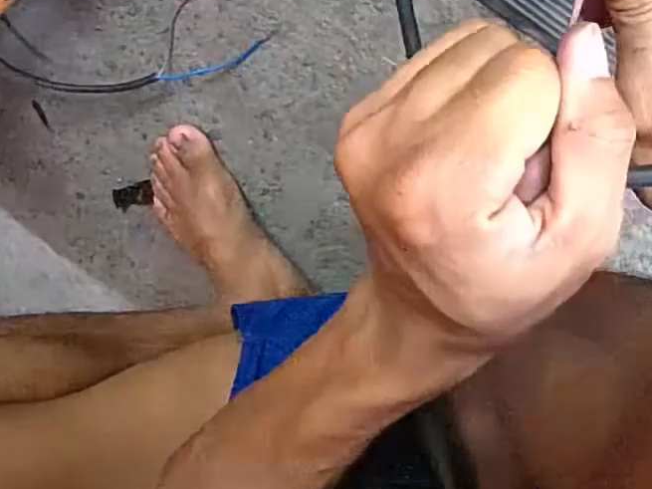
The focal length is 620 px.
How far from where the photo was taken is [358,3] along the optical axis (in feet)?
1.264

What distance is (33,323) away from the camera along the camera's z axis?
35.9 cm

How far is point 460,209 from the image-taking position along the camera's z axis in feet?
0.433

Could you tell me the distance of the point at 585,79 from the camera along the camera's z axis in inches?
5.08

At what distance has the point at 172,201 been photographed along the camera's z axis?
0.513m

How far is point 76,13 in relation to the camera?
446 mm

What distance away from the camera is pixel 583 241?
14.3 cm

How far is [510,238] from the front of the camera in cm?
14.0

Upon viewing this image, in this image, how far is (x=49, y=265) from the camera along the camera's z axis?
650 mm
